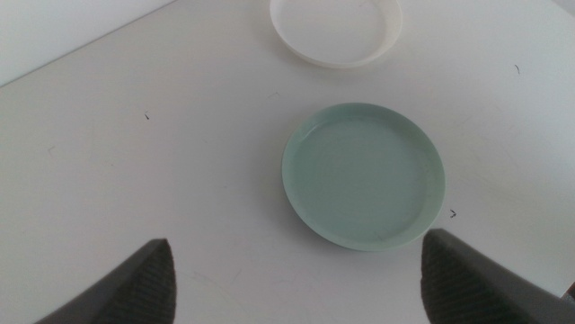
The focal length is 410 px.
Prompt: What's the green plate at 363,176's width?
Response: around 18.4 centimeters

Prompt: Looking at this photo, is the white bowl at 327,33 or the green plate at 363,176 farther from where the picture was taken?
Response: the white bowl

